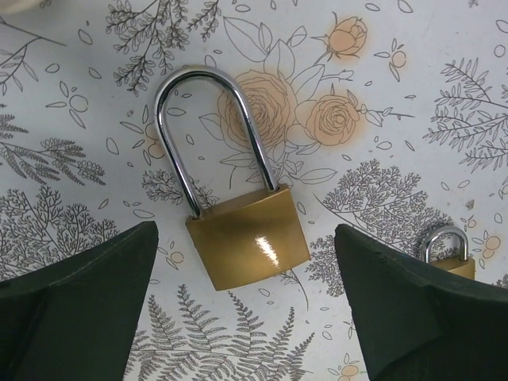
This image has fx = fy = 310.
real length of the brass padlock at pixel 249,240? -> 4.4 in
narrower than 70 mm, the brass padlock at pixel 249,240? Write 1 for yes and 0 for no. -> 1
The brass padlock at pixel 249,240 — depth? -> 6.3 in
